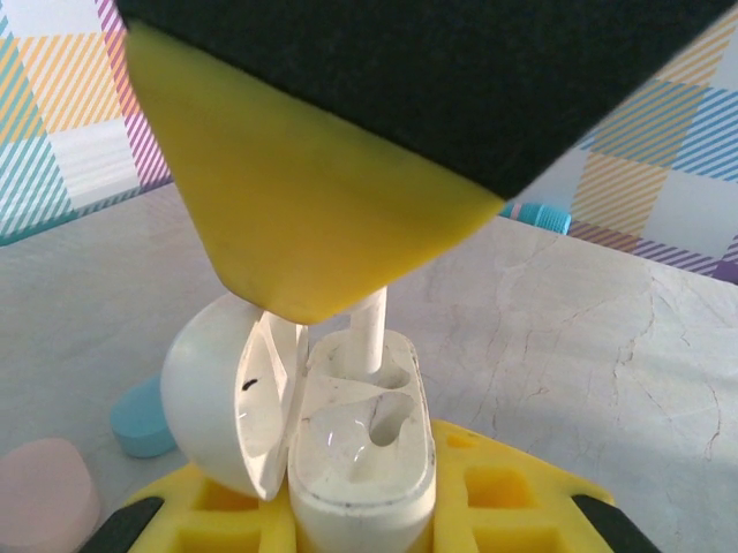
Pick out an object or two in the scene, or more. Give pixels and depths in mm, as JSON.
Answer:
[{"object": "white pebble-shaped plastic charging case", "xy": [361, 455], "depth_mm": 61}]

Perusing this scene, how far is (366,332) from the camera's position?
0.261 ft

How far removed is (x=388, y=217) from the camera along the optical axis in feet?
0.128

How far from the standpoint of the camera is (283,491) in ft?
0.203

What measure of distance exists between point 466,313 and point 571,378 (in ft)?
0.314

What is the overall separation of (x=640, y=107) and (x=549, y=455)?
0.420 meters

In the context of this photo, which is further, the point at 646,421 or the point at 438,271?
the point at 438,271

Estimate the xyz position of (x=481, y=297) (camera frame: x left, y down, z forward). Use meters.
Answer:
(-0.107, 0.018, 0.408)

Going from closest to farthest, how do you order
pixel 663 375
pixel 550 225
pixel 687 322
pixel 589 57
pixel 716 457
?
pixel 589 57, pixel 716 457, pixel 663 375, pixel 687 322, pixel 550 225

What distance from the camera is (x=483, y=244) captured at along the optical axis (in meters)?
0.489

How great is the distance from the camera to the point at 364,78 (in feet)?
0.110

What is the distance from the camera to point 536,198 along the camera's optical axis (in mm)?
600

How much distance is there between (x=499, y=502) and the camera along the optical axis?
6.7 centimetres

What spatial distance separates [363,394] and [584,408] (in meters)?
0.289

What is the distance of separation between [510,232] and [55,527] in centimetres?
46.9

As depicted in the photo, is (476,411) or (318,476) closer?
(318,476)

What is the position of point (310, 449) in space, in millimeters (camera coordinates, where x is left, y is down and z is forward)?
(7, 23, 61)

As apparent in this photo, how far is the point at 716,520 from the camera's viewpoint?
0.812ft
